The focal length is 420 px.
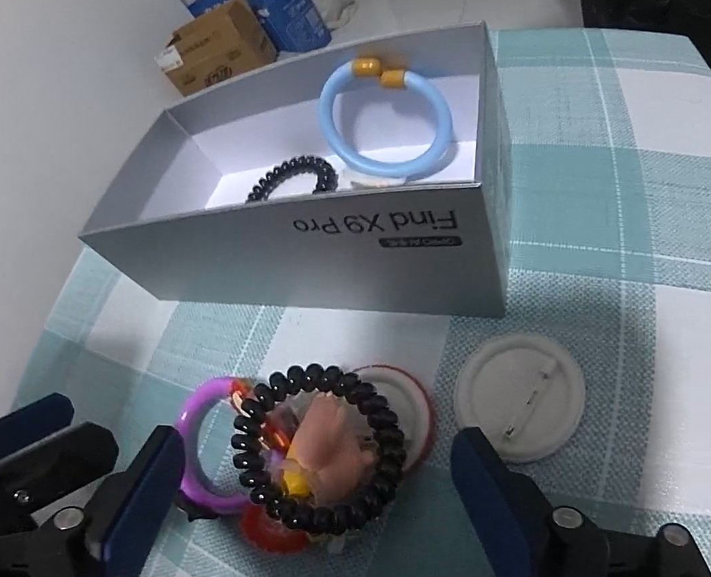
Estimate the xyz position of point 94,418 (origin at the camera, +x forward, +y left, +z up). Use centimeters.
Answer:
(18.5, 14.1, -6.9)

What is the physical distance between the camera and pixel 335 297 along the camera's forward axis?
0.512 ft

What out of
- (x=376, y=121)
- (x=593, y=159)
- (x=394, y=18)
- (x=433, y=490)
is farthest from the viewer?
(x=394, y=18)

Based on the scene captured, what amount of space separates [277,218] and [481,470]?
0.087 metres

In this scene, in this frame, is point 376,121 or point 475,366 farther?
point 376,121

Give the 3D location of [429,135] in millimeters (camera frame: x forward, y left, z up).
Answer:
(191, -37, 74)

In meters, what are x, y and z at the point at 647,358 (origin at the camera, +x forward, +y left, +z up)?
(0.108, -0.094, -0.020)

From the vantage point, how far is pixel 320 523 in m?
0.097

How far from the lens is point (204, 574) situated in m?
0.121

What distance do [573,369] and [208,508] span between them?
13.3cm

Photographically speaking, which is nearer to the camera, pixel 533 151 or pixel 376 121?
pixel 533 151

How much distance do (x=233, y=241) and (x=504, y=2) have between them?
4.710 feet

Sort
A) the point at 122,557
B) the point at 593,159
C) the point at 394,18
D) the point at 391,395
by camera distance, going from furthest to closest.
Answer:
1. the point at 394,18
2. the point at 593,159
3. the point at 391,395
4. the point at 122,557

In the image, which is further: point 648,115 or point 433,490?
point 648,115

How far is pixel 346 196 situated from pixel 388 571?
109mm

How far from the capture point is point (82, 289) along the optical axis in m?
0.258

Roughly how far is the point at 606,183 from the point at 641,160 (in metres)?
0.025

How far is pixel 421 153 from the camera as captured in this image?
7.62 inches

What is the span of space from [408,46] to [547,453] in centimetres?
15.8

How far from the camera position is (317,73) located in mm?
174

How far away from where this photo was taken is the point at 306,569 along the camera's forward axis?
0.369ft

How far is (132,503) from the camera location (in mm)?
67

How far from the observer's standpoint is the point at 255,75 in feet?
0.597
